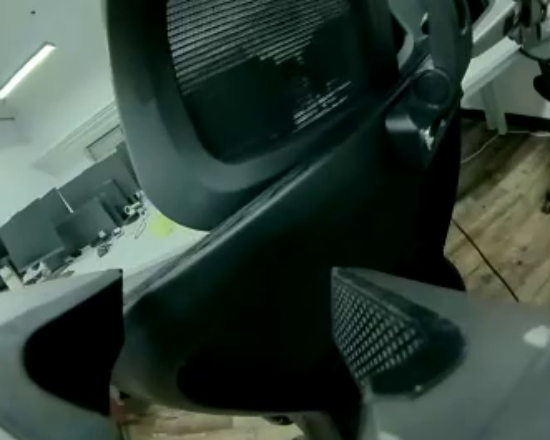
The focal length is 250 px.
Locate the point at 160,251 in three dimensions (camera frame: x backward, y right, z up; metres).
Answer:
(-0.844, -0.398, -0.125)

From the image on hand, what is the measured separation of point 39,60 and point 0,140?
1883mm

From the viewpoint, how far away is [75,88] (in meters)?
2.585

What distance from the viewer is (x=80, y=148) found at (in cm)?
325.5

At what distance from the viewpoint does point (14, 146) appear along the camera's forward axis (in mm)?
2593

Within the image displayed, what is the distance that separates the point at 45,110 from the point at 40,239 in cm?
324.1

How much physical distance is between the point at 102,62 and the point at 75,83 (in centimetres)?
55.2

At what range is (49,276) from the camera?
1189 millimetres

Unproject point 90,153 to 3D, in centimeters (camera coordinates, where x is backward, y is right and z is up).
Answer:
(-342.0, -309.9, 99.5)

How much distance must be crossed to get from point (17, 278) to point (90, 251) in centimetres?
67.4

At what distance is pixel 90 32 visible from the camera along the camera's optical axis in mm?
2221

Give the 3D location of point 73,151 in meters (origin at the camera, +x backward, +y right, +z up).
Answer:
(-3.221, -3.304, 0.977)

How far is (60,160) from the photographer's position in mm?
3206

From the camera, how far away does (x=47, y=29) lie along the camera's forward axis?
5.540ft

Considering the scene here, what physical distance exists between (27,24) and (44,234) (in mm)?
2754

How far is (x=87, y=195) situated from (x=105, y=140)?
9.109 ft

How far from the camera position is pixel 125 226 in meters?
1.269

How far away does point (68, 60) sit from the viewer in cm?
236.1
